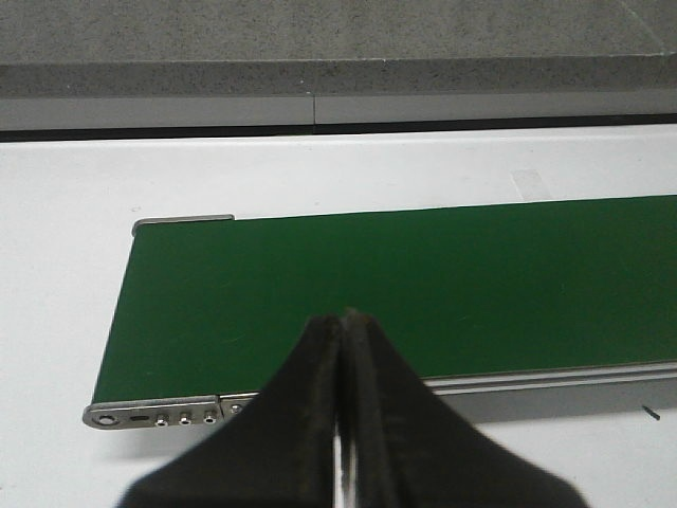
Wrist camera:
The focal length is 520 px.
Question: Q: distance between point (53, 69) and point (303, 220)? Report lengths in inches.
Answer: Straight line: 12.7 in.

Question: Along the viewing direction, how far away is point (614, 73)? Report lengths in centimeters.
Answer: It's 55.9 cm away.

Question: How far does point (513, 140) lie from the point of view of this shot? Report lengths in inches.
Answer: Roughly 23.7 in from the viewpoint.

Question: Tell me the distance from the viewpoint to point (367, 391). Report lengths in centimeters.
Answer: Roughly 8.5 cm from the viewpoint.

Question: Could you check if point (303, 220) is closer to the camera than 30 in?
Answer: Yes.

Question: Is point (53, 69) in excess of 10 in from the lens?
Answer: Yes.

